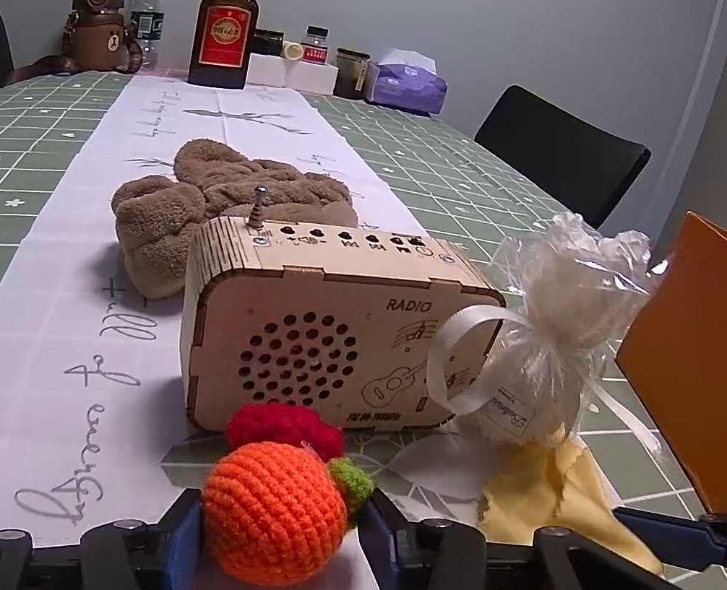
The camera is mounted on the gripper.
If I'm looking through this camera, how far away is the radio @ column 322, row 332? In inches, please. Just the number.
7.0
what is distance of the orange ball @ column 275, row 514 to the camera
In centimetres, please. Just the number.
11.9
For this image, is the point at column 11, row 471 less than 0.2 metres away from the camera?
Yep
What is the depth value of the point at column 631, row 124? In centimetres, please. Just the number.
129.7
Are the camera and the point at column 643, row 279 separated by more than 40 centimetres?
Nope
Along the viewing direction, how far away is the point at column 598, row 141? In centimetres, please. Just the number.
74.9
